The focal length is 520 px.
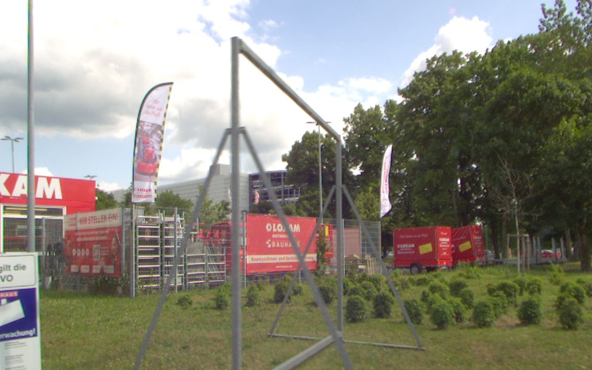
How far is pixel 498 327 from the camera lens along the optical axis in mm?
9176

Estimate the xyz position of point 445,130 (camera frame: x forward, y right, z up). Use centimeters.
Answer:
(5394, 1499, 519)

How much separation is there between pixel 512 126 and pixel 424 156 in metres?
28.3

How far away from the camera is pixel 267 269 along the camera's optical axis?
636 inches

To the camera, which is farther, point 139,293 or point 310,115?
point 139,293

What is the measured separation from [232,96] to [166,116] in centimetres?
978

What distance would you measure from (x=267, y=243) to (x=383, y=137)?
61068 millimetres

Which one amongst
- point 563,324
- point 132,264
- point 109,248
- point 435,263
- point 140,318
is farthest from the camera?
point 435,263

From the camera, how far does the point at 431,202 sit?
5759 centimetres

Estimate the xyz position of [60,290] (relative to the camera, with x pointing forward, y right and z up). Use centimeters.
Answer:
(1423, -677, -290)

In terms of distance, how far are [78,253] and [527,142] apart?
81.1 ft

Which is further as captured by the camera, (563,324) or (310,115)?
(563,324)

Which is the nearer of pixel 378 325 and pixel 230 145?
pixel 230 145

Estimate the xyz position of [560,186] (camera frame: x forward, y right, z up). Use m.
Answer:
(31.38, 15.38, -0.16)

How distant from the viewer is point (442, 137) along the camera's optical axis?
178 feet

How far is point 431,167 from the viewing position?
195ft

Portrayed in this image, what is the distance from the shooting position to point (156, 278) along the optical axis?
13.1 m

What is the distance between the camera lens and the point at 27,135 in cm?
1498

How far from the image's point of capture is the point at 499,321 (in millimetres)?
9658

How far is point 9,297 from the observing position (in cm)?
427

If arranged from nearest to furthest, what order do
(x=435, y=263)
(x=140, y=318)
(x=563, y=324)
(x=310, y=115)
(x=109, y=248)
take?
(x=310, y=115) → (x=563, y=324) → (x=140, y=318) → (x=109, y=248) → (x=435, y=263)

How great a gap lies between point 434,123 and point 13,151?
41898 mm

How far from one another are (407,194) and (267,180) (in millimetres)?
73799
